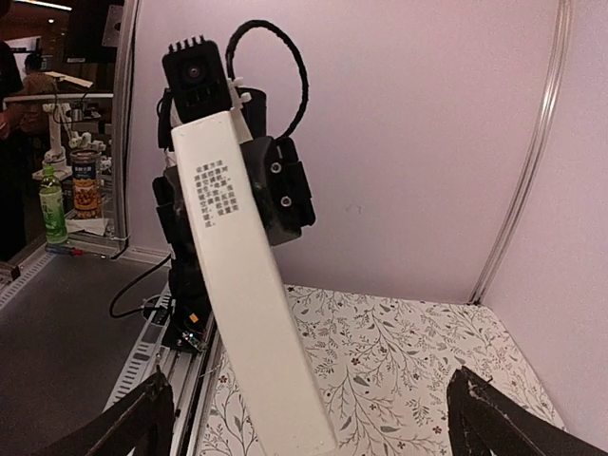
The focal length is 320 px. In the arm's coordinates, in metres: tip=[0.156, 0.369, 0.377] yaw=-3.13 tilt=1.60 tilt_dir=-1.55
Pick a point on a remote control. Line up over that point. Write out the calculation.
Remote control: pixel (249, 294)
Spot straight below the gripper: (293, 432)
Error right in the image ≈ -0.025 m
Error up in the image ≈ 0.033 m
Image right, in the arm's axes = (cos(yaw), sin(yaw)) = (cos(-3.13), sin(-3.13)) = (-1.000, -0.012)
Image up, in the arm's axes = (-sin(yaw), cos(yaw)) = (0.012, -1.000)
Move = error right × image right + error up × image up = -0.025 × (-1.000, -0.012) + 0.033 × (0.012, -1.000) = (0.025, -0.033) m
Goal = tip + move = (0.156, 0.369) + (0.025, -0.033) = (0.181, 0.336) m
Distance to move = √(0.025² + (-0.033)²) = 0.041 m
Lined up before the move (within 0.02 m)? 0.041 ≥ 0.02, so no
